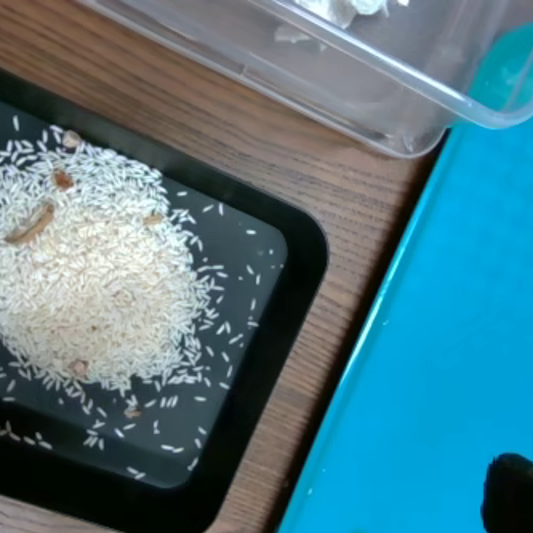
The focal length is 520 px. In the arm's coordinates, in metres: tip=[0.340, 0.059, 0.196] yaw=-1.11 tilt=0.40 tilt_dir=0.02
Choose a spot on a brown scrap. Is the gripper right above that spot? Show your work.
Brown scrap: pixel (21, 237)
Spot straight below the gripper: (173, 315)
Offset right in the picture ≈ -0.078 m
Offset up in the picture ≈ 0.042 m
Picture right, in the arm's axes = (cos(yaw), sin(yaw)) = (cos(-1.11), sin(-1.11)) = (0.445, -0.896)
Picture up, in the arm's axes = (-sin(yaw), cos(yaw)) = (0.896, 0.445)
Move = offset right × picture right + offset up × picture up = -0.078 × (0.445, -0.896) + 0.042 × (0.896, 0.445) = (0.003, 0.089) m
Goal = tip + move = (0.340, 0.059) + (0.003, 0.089) = (0.343, 0.148) m
Length of the move = √(0.003² + 0.089²) = 0.089 m
Lined up (within 0.02 m)? 0.089 ≥ 0.02, so no
